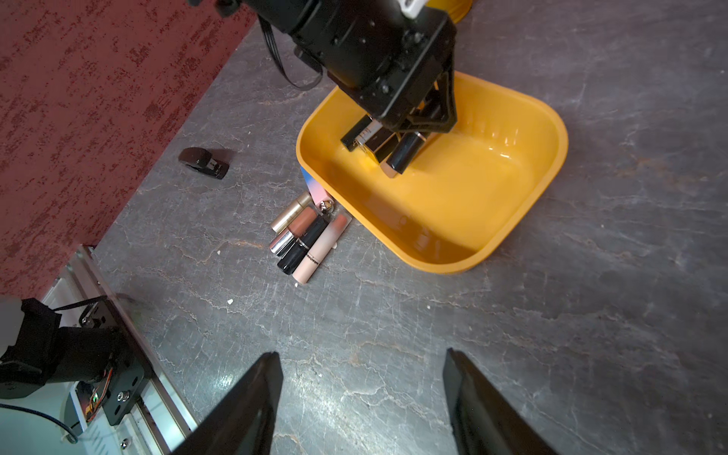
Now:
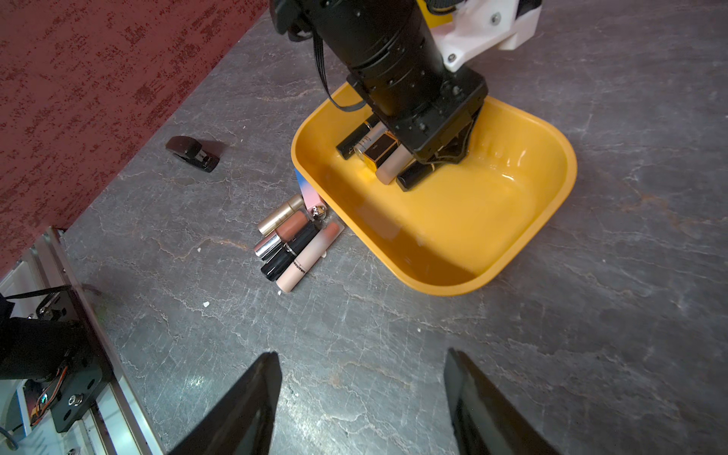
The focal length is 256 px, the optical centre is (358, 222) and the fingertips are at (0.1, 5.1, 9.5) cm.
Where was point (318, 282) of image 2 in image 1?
[332, 271]
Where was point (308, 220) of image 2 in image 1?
[317, 215]
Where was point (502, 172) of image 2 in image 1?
[500, 152]
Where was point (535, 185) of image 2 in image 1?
[531, 160]
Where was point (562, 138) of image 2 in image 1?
[549, 110]
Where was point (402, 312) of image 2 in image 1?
[412, 292]
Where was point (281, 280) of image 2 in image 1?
[297, 273]
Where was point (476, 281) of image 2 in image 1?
[476, 256]
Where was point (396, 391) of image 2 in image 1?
[411, 365]
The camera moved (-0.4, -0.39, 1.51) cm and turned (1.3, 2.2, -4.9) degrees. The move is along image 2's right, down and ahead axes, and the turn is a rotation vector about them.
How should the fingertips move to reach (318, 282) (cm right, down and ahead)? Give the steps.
In image 1: (332, 271)
Lens distortion: small
Without the rotation = (332, 271) rotated by (-1.3, -2.2, 4.9) degrees = (318, 274)
Disparity in y = 274 - 282 = -8 px, too small to triangulate
Estimated depth: about 28.0 cm
Right of the camera: about -4.4 cm
Down from the camera: about 6.1 cm
Offset = (right, down, depth) - fingertips = (-4.4, 6.1, 28.0) - (0.1, 5.1, 9.5) = (-4.5, 1.0, 18.5) cm
Is that point where the fingertips would close? no
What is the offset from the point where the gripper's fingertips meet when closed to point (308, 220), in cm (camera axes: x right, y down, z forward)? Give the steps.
In image 1: (317, 215)
Lens distortion: small
Without the rotation = (317, 215) rotated by (-1.3, -2.2, 4.9) degrees = (307, 217)
Disparity in y = 217 - 220 = -3 px, too small to triangulate
Estimated depth: about 30.1 cm
Right of the camera = (x - centre x) * depth / focal length = (308 - 358) * 30.1 / 256 = -5.9 cm
Down from the camera = (y - centre y) * depth / focal length = (220 - 222) * 30.1 / 256 = -0.2 cm
Offset = (right, down, depth) - fingertips = (-5.9, -0.2, 30.1) - (0.1, 5.1, 9.5) = (-6.0, -5.3, 20.6) cm
Is that point where the fingertips would close? no
